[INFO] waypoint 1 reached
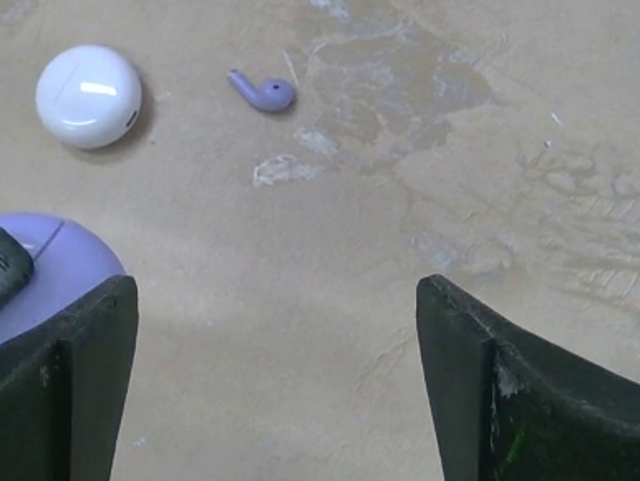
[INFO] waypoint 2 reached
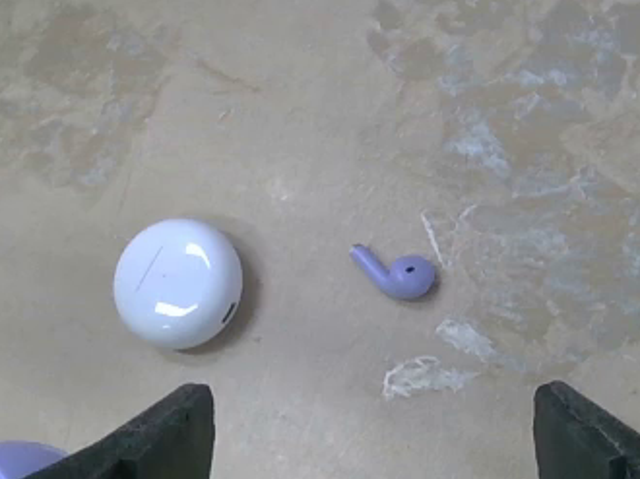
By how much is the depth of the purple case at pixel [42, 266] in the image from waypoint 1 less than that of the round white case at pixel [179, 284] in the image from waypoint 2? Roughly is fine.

13cm

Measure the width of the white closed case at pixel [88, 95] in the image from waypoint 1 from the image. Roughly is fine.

5cm

